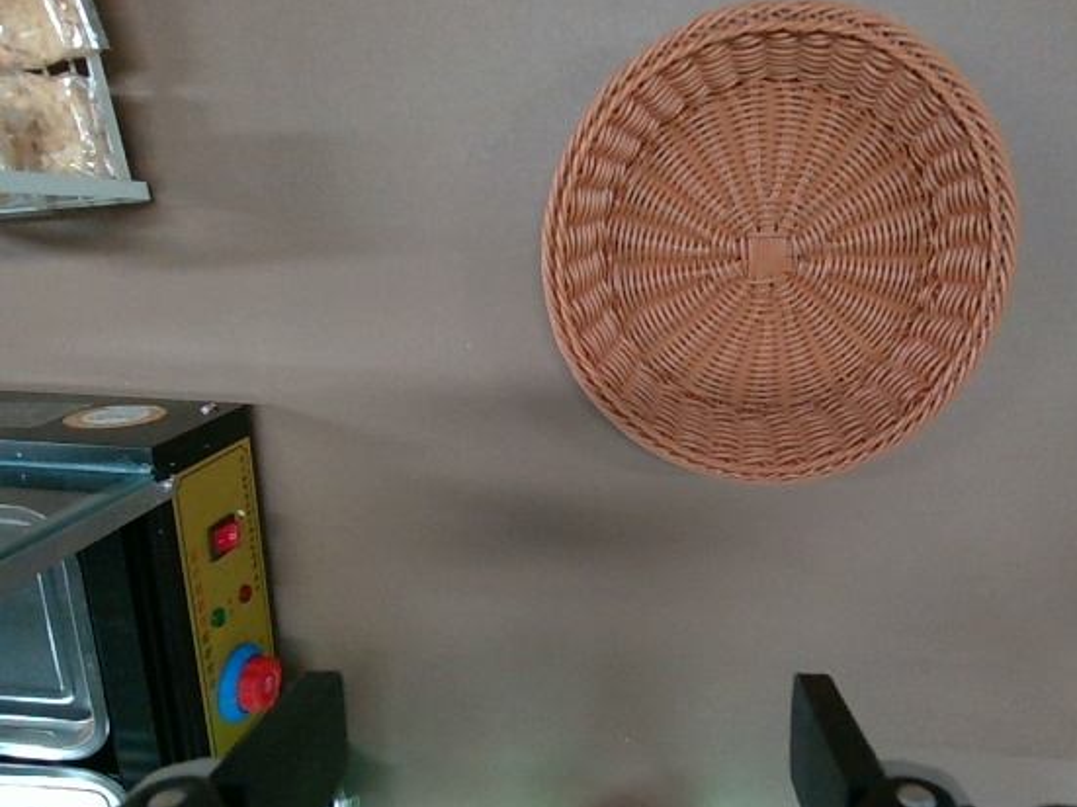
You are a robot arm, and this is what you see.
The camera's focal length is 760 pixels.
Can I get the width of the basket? 291 mm
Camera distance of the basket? 510 mm
